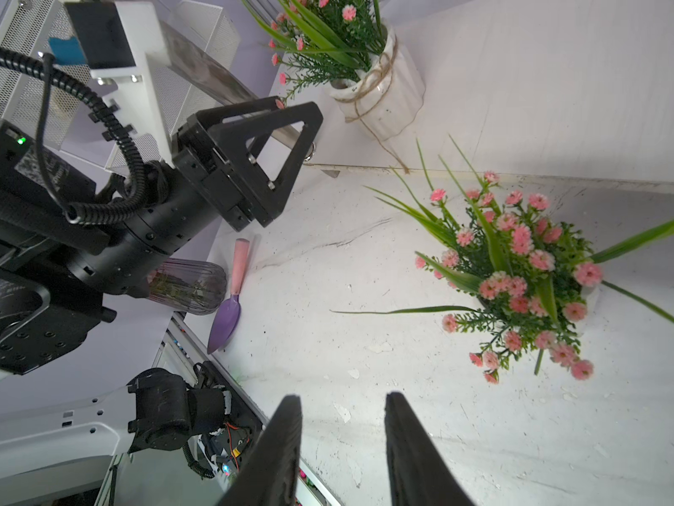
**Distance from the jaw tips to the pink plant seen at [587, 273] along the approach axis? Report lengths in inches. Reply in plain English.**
Depth-wise, along the approach, the pink plant seen at [587, 273] lies in front of the fingers by 2.1 in.

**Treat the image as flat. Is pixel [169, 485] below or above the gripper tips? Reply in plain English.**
Pixel [169, 485] appears below the gripper tips in the image.

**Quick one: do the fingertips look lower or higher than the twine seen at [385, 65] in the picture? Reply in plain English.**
In the picture, the fingertips appear lower than the twine seen at [385, 65].

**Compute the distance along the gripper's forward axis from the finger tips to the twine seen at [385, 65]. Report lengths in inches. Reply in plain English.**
For the fingertips to be even with the twine seen at [385, 65], the arm must advance 10.4 in.

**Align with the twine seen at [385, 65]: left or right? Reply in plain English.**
Measured against the claw, the twine seen at [385, 65] lies right.

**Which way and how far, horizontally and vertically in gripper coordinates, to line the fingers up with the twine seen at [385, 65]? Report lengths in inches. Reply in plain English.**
Aligning the claw with the twine seen at [385, 65] in gripper coordinates takes 1.7 in right and 4.4 in up.

